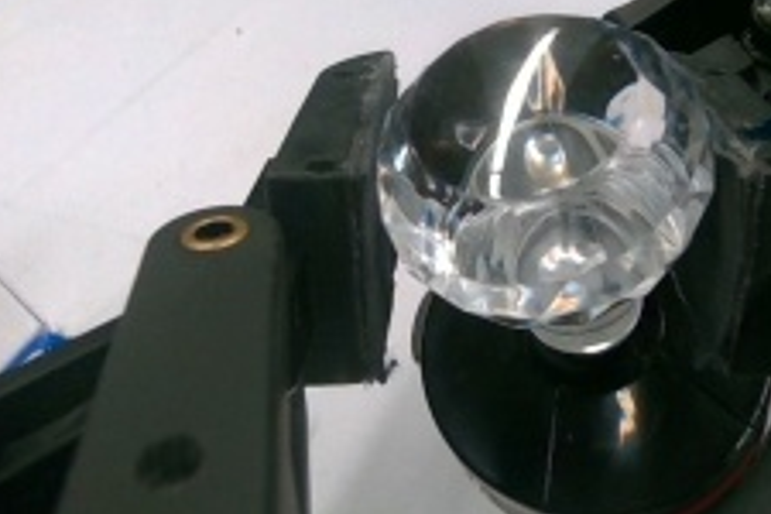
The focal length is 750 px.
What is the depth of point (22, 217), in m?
0.30
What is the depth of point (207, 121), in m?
0.35
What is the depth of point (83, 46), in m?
0.40
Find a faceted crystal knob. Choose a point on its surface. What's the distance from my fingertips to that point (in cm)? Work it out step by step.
Where the fingertips would meet: pixel (516, 133), depth ≈ 10.8 cm
Faceted crystal knob: pixel (546, 159), depth ≈ 9.3 cm
Forward = object depth - fingertip depth = 9.3 - 10.8 = -1.5 cm
Right of the fingertips ≈ 0.3 cm
Down from the fingertips ≈ 0.4 cm
Straight-line distance = √(forward² + right² + down²) = √((-1.5)² + 0.3² + 0.4²) = 1.6 cm
